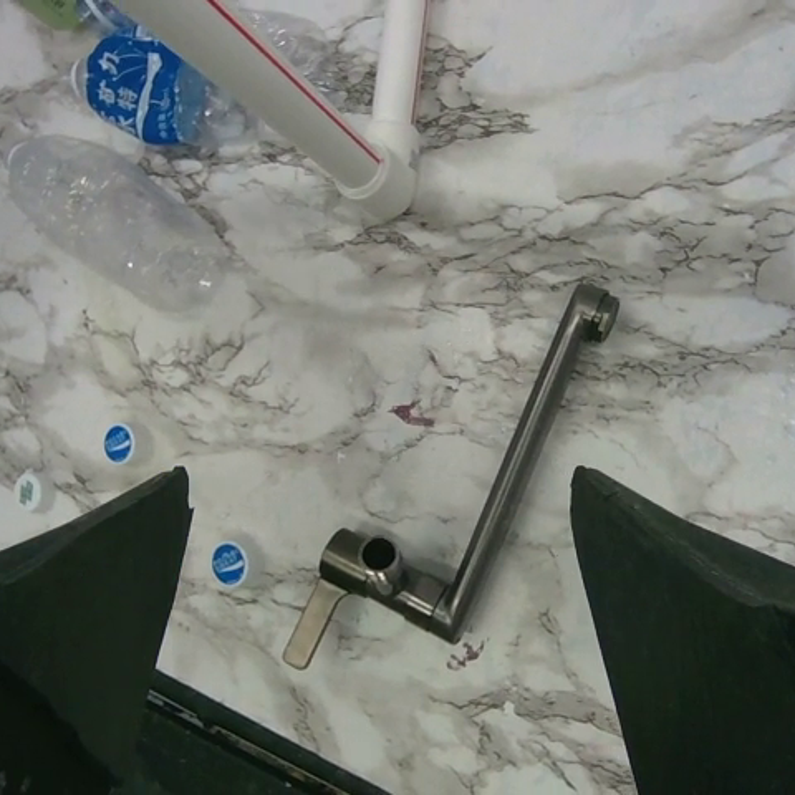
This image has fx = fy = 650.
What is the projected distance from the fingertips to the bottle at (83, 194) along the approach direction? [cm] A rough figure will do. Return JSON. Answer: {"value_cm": 34}
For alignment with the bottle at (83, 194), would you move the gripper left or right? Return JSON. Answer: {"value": "left"}
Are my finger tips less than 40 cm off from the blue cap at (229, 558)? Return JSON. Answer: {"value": true}
